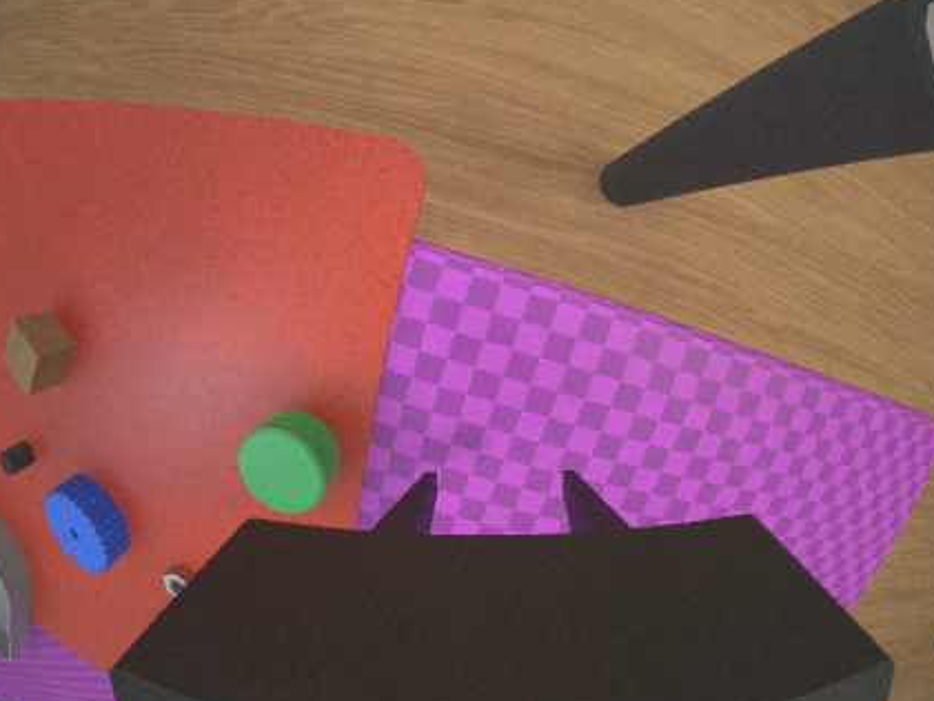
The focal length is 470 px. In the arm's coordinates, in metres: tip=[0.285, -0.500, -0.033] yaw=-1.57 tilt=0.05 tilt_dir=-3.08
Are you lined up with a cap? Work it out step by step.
Cap: pixel (16, 458)
Spot straight below the gripper: (499, 431)
Gap right in the image ~ -0.283 m
Gap up in the image ~ -0.035 m
Image right, in the arm's axes = (cos(yaw), sin(yaw)) = (cos(-1.57), sin(-1.57)) = (0.001, -1.000)
Image up, in the arm's axes = (-sin(yaw), cos(yaw)) = (1.000, 0.001)
Move = gap right * image right + gap up * image up = -0.283 * (0.001, -1.000) + (-0.035) * (1.000, 0.001) = (-0.035, 0.283) m
New position = tip + move = (0.285, -0.500) + (-0.035, 0.283) = (0.250, -0.217) m
Length of the move = sqrt((-0.035)**2 + 0.283**2) = 0.285 m
Lined up (within 0.02 m)? 0.285 >= 0.02, so no
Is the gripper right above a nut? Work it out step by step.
Nut: pixel (174, 575)
Spot straight below the gripper: (499, 431)
Gap right in the image ~ -0.168 m
Gap up in the image ~ -0.088 m
Image right, in the arm's axes = (cos(yaw), sin(yaw)) = (cos(-1.57), sin(-1.57)) = (0.001, -1.000)
Image up, in the arm's axes = (-sin(yaw), cos(yaw)) = (1.000, 0.001)
Move = gap right * image right + gap up * image up = -0.168 * (0.001, -1.000) + (-0.088) * (1.000, 0.001) = (-0.088, 0.168) m
New position = tip + move = (0.285, -0.500) + (-0.088, 0.168) = (0.197, -0.332) m
Length of the move = sqrt((-0.088)**2 + 0.168**2) = 0.190 m
Lined up (within 0.02 m)? 0.190 >= 0.02, so no
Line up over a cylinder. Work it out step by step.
Cylinder: pixel (289, 460)
Spot straight below the gripper: (499, 431)
Gap right in the image ~ -0.075 m
Gap up in the image ~ -0.003 m
Image right, in the arm's axes = (cos(yaw), sin(yaw)) = (cos(-1.57), sin(-1.57)) = (0.001, -1.000)
Image up, in the arm's axes = (-sin(yaw), cos(yaw)) = (1.000, 0.001)
Move = gap right * image right + gap up * image up = -0.075 * (0.001, -1.000) + (-0.003) * (1.000, 0.001) = (-0.003, 0.075) m
New position = tip + move = (0.285, -0.500) + (-0.003, 0.075) = (0.282, -0.425) m
Length of the move = sqrt((-0.003)**2 + 0.075**2) = 0.075 m
Lined up before the move (within 0.02 m)? 0.075 >= 0.02, so no
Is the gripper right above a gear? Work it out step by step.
Gear: pixel (87, 522)
Spot straight below the gripper: (499, 431)
Gap right in the image ~ -0.210 m
Gap up in the image ~ -0.057 m
Image right, in the arm's axes = (cos(yaw), sin(yaw)) = (cos(-1.57), sin(-1.57)) = (0.001, -1.000)
Image up, in the arm's axes = (-sin(yaw), cos(yaw)) = (1.000, 0.001)
Move = gap right * image right + gap up * image up = -0.210 * (0.001, -1.000) + (-0.057) * (1.000, 0.001) = (-0.057, 0.210) m
New position = tip + move = (0.285, -0.500) + (-0.057, 0.210) = (0.228, -0.290) m
Length of the move = sqrt((-0.057)**2 + 0.210**2) = 0.218 m
Lined up (within 0.02 m)? 0.218 >= 0.02, so no
